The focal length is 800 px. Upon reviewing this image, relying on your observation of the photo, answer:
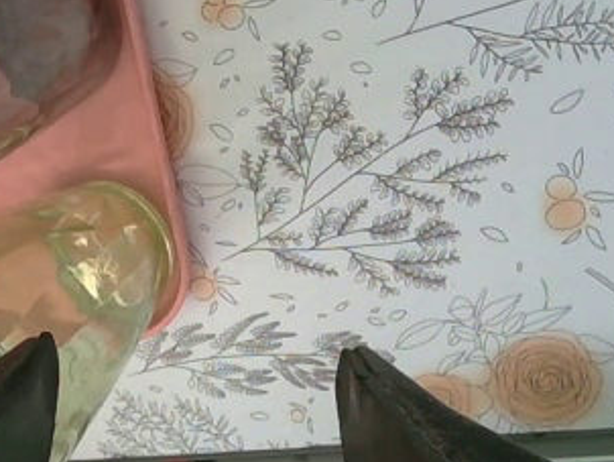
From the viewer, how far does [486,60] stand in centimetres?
28.0

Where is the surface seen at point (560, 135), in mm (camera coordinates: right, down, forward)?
(84, -32, 284)

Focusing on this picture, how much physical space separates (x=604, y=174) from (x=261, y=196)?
0.120 metres

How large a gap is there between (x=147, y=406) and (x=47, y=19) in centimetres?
18.4

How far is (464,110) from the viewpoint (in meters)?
0.286

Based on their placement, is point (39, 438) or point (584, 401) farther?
point (584, 401)

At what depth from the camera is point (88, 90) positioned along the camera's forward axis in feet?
0.921

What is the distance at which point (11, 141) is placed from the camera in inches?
8.61

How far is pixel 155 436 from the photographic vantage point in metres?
0.353

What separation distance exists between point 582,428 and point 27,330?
21.7 cm

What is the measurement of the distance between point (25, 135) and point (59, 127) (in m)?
0.079

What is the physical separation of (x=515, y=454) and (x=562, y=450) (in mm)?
242

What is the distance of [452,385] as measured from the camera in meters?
0.320

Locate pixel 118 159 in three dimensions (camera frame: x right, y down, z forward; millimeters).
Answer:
(-74, -28, 307)

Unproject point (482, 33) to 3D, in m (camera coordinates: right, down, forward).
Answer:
(0.058, -0.065, 0.277)

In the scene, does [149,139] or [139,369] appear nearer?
[149,139]

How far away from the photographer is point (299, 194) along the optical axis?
12.04 inches

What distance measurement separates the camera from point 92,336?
0.747 ft

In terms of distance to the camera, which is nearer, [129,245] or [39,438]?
[39,438]

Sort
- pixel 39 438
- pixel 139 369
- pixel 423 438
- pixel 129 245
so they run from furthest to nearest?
pixel 139 369
pixel 129 245
pixel 39 438
pixel 423 438

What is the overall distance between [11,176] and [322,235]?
13.0 cm

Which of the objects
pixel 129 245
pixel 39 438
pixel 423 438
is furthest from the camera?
pixel 129 245

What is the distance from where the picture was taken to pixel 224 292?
0.324 m
